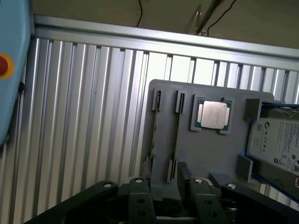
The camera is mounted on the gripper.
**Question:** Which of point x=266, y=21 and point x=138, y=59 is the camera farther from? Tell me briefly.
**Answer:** I think point x=266, y=21.

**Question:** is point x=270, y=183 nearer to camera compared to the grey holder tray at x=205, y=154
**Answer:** Yes.

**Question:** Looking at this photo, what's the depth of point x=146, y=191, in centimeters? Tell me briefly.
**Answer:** The depth is 9 centimeters.

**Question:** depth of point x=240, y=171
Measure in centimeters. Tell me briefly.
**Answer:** 29 centimeters or so.

